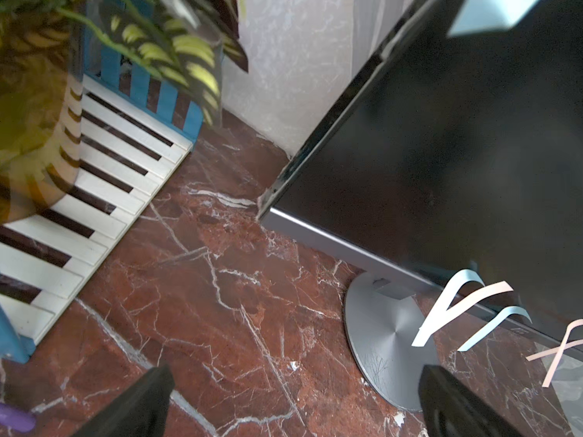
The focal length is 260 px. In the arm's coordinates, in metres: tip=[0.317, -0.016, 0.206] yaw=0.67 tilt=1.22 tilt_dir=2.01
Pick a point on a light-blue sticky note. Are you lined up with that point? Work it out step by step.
Light-blue sticky note: at (484, 15)
Spot straight below the gripper: (173, 426)
Offset right in the image ≈ 0.003 m
Offset up in the image ≈ 0.074 m
Image right, in the arm's axes = (cos(yaw), sin(yaw)) = (cos(0.67), sin(0.67)) = (0.784, 0.621)
Image up, in the arm's axes = (-sin(yaw), cos(yaw)) = (-0.621, 0.784)
Move = offset right · image right + offset up · image up = 0.003 · (0.784, 0.621) + 0.074 · (-0.621, 0.784) = (-0.044, 0.060) m
Goal = tip + move = (0.317, -0.016) + (-0.044, 0.060) = (0.273, 0.044) m
Length of the move = √((-0.044)² + 0.060²) = 0.074 m
Lined up (within 0.02 m)? 0.074 ≥ 0.02, so no
